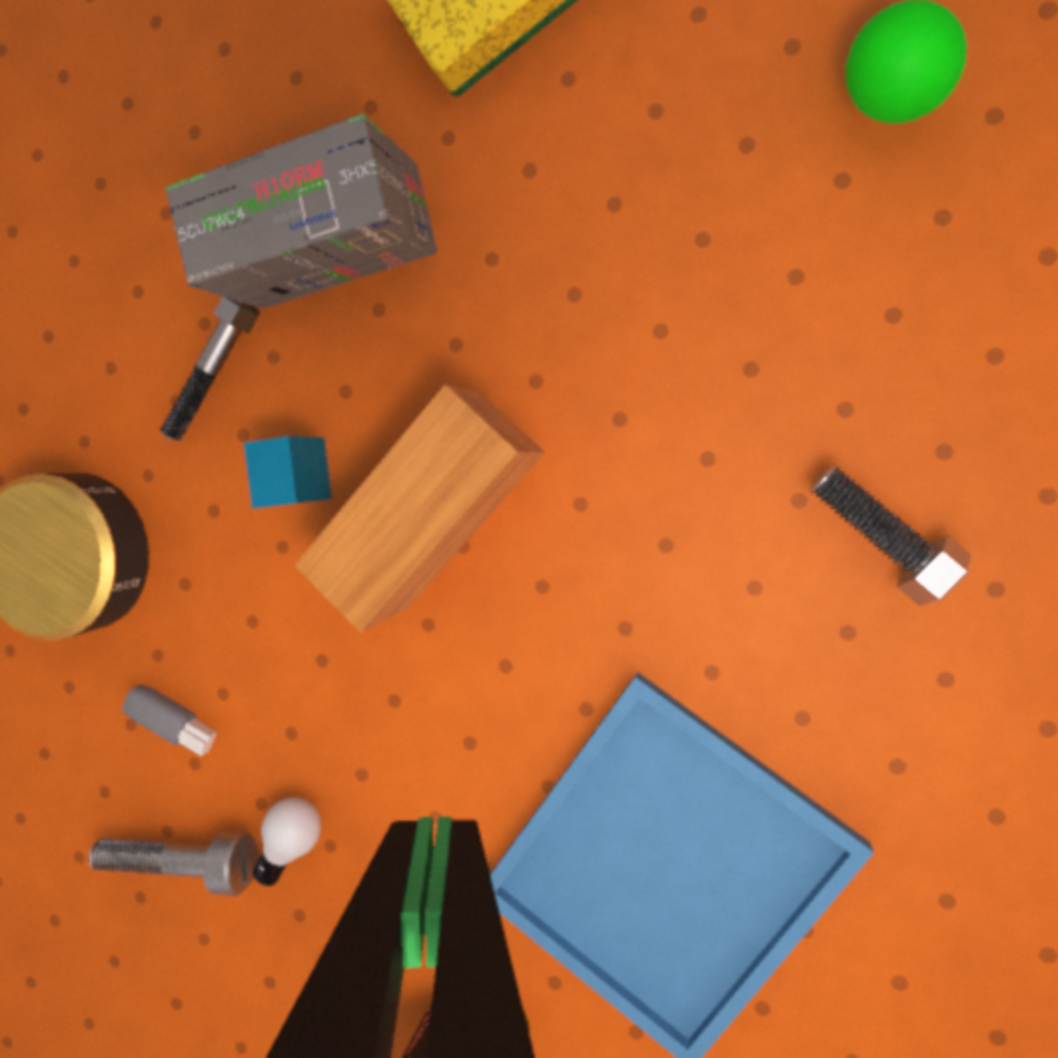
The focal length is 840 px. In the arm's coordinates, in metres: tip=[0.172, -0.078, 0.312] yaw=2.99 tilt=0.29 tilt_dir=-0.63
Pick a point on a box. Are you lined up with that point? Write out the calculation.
Box: pixel (302, 216)
Where the gripper would land: (637, 567)
Offset right in the picture ≈ -0.129 m
Offset up in the picture ≈ 0.152 m
Picture right, in the arm's axes = (cos(yaw), sin(yaw)) = (cos(2.99), sin(2.99)) = (-0.989, 0.151)
Picture up, in the arm's axes = (-sin(yaw), cos(yaw)) = (-0.151, -0.989)
Move = offset right * picture right + offset up * picture up = -0.129 * (-0.989, 0.151) + 0.152 * (-0.151, -0.989) = (0.105, -0.170) m
Target = tip + move = (0.172, -0.078) + (0.105, -0.170) = (0.277, -0.248) m
Length of the move = sqrt(0.105^2 + (-0.170)^2) = 0.200 m
Lined up (within 0.02 m)? 0.200 >= 0.02, so no
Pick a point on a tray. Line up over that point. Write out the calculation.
Tray: pixel (673, 869)
Where the gripper would land: (637, 567)
Offset right in the picture ≈ 0.015 m
Offset up in the picture ≈ -0.138 m
Picture right, in the arm's axes = (cos(yaw), sin(yaw)) = (cos(2.99), sin(2.99)) = (-0.989, 0.151)
Picture up, in the arm's axes = (-sin(yaw), cos(yaw)) = (-0.151, -0.989)
Move = offset right * picture right + offset up * picture up = 0.015 * (-0.989, 0.151) + (-0.138) * (-0.151, -0.989) = (0.006, 0.139) m
Target = tip + move = (0.172, -0.078) + (0.006, 0.139) = (0.178, 0.061) m
Length of the move = sqrt(0.006^2 + 0.139^2) = 0.139 m
Lined up to begin with (within 0.02 m)? 0.139 >= 0.02, so no
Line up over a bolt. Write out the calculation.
Bolt: pixel (895, 539)
Where the gripper would land: (637, 567)
Offset right in the picture ≈ 0.106 m
Offset up in the picture ≈ 0.015 m
Picture right, in the arm's axes = (cos(yaw), sin(yaw)) = (cos(2.99), sin(2.99)) = (-0.989, 0.151)
Picture up, in the arm's axes = (-sin(yaw), cos(yaw)) = (-0.151, -0.989)
Move = offset right * picture right + offset up * picture up = 0.106 * (-0.989, 0.151) + 0.015 * (-0.151, -0.989) = (-0.107, 0.001) m
Target = tip + move = (0.172, -0.078) + (-0.107, 0.001) = (0.065, -0.077) m
Length of the move = sqrt((-0.107)^2 + 0.001^2) = 0.107 m
Lined up to begin with (within 0.02 m)? 0.107 >= 0.02, so no
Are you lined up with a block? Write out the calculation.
Block: pixel (418, 506)
Where the gripper would land: (637, 567)
Offset right in the picture ≈ -0.086 m
Offset up in the picture ≈ 0.032 m
Picture right, in the arm's axes = (cos(yaw), sin(yaw)) = (cos(2.99), sin(2.99)) = (-0.989, 0.151)
Picture up, in the arm's axes = (-sin(yaw), cos(yaw)) = (-0.151, -0.989)
Move = offset right * picture right + offset up * picture up = -0.086 * (-0.989, 0.151) + 0.032 * (-0.151, -0.989) = (0.080, -0.045) m
Target = tip + move = (0.172, -0.078) + (0.080, -0.045) = (0.252, -0.123) m
Length of the move = sqrt(0.080^2 + (-0.045)^2) = 0.092 m
Lined up (within 0.02 m)? 0.092 >= 0.02, so no
